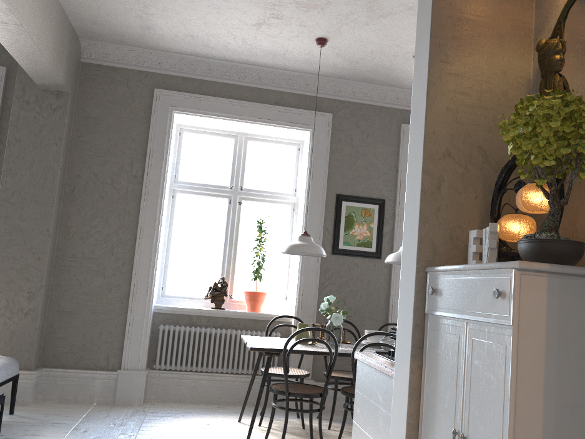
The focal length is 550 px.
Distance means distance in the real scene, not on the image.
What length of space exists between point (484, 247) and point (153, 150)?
4047mm

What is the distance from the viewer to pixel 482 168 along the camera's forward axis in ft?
7.24

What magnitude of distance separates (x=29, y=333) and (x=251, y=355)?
1980 millimetres

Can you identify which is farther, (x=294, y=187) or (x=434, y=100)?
(x=294, y=187)

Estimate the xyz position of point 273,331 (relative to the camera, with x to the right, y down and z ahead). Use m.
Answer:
(-0.18, 1.04, 5.14)

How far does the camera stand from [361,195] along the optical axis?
5.64 m

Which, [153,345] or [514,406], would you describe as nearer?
[514,406]

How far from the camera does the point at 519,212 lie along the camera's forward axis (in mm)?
2211

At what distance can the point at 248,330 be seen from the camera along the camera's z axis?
5.47 m

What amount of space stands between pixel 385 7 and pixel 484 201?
8.05 ft

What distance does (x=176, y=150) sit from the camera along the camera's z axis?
5.78 m

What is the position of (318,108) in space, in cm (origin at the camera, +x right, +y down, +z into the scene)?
(26, -113, 568)

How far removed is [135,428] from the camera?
4298 mm

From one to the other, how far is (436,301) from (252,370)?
3.75m

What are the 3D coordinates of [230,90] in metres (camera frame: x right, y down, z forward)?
(-0.61, -1.28, 5.56)

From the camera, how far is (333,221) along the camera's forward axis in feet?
18.3

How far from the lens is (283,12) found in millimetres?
4353

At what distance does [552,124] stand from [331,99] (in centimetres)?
427

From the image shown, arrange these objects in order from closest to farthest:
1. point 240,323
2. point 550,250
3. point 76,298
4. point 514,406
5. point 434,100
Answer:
1. point 514,406
2. point 550,250
3. point 434,100
4. point 76,298
5. point 240,323

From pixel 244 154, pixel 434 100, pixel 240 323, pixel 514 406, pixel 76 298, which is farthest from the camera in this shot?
pixel 244 154

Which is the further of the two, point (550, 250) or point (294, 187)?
point (294, 187)

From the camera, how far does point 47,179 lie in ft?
16.5

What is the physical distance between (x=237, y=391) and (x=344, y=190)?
7.42 feet
